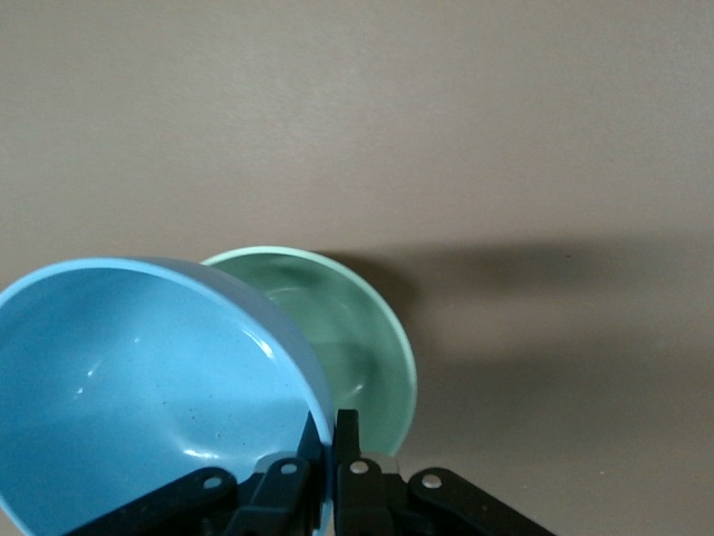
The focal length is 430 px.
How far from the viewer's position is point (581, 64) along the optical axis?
0.218 meters

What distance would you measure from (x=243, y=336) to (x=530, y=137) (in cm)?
17.7

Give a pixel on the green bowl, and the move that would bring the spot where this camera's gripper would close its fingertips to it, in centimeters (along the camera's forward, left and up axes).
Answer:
(351, 336), offset (7.8, -0.6, 2.7)

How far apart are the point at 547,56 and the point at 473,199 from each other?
3.15 inches

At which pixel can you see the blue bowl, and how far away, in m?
(146,381), 0.181 m

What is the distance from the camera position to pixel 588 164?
0.749 feet

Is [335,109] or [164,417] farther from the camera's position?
[335,109]

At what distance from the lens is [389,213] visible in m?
0.244

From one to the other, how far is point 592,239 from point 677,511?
181 millimetres

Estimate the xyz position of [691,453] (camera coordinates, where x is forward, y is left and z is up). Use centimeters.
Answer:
(25.6, -19.7, -10.8)

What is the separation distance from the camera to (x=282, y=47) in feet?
0.758

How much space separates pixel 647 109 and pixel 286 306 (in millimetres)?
217

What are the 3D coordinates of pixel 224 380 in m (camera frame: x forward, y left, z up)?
(0.183, 0.058, -0.045)

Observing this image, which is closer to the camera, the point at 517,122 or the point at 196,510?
the point at 196,510

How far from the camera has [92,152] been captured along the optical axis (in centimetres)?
25.3

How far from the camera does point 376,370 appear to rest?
0.234 metres

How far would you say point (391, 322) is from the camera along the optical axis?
0.628ft

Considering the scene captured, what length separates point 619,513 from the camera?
269mm

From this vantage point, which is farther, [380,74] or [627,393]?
[627,393]
